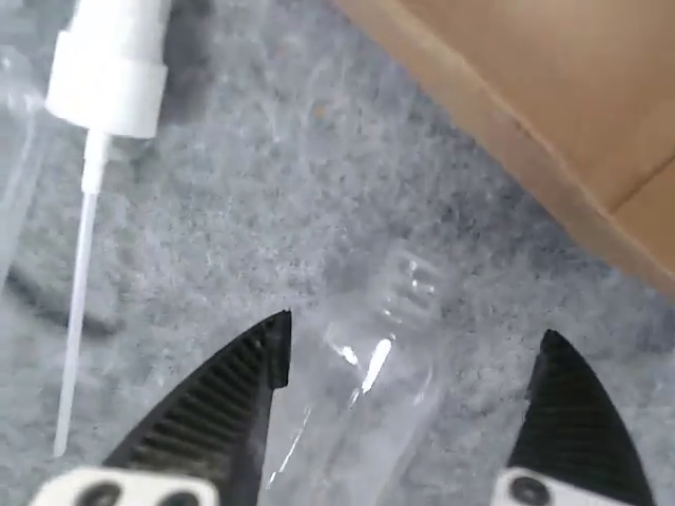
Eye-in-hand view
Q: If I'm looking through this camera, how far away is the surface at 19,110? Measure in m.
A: That's 0.124 m.
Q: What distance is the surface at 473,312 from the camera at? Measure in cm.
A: The depth is 14.2 cm.
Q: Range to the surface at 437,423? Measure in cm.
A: 15.5 cm, roughly.
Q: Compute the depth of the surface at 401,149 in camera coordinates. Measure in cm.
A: 12.7 cm.
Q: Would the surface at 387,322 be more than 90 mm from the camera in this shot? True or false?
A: True.
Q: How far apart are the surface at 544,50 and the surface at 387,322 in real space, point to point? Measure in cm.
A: Somewhere around 8.4 cm.
